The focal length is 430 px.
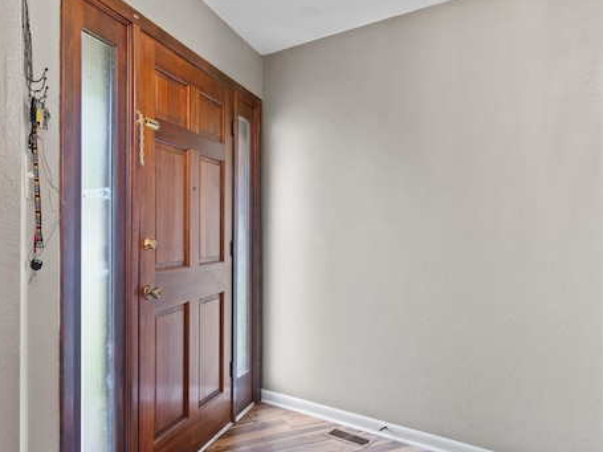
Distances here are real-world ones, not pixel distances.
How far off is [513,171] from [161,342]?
189 centimetres

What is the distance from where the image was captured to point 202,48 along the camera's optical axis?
88.9 inches

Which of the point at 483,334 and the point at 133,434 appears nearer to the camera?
the point at 133,434

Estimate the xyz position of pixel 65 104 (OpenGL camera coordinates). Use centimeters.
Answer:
(-81, 42, -142)

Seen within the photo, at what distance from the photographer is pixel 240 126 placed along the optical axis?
2.81 m

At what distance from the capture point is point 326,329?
108 inches

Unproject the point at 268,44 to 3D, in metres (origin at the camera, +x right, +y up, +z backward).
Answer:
(-0.22, 1.20, -2.79)

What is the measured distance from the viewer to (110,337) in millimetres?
1695

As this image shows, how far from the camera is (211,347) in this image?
2.43 meters

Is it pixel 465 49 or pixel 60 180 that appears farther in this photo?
pixel 465 49

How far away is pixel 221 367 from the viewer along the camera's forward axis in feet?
8.34

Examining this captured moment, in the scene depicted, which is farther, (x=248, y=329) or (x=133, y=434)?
(x=248, y=329)

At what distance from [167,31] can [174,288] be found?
1221 mm

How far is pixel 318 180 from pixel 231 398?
4.76 feet

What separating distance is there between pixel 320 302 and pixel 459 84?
4.94 feet

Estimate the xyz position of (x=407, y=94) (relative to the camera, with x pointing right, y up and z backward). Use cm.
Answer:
(60, 74, -244)

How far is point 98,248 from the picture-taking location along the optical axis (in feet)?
5.42

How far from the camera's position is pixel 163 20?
1.92 meters

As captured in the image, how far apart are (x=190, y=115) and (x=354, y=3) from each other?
1.07 metres

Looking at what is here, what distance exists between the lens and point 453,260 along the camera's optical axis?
91.1 inches

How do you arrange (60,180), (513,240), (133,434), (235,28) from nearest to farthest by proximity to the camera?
(60,180) < (133,434) < (513,240) < (235,28)

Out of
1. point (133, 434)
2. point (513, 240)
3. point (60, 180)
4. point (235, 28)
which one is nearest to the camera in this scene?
point (60, 180)

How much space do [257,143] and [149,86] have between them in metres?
1.13
